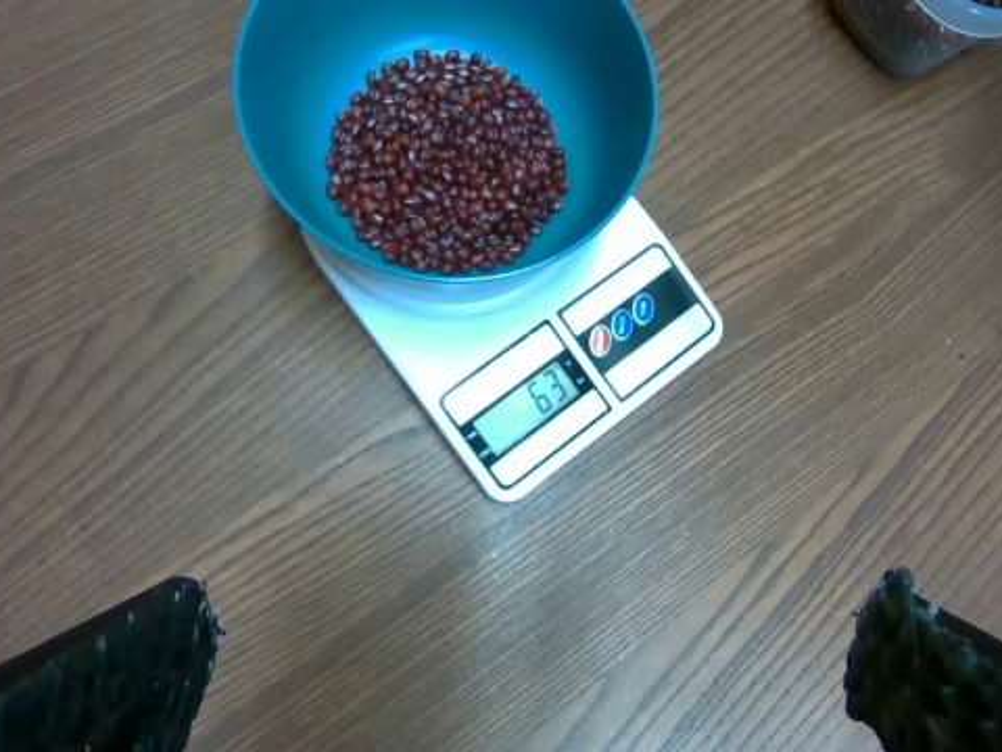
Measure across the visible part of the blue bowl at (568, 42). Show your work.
Real span ≈ 15.7 cm
Edge pixels: (245, 141), (654, 141)
Apparent span = 654 − 245 = 409 px
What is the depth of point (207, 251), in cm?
34.0
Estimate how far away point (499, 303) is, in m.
0.328
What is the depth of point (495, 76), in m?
0.328
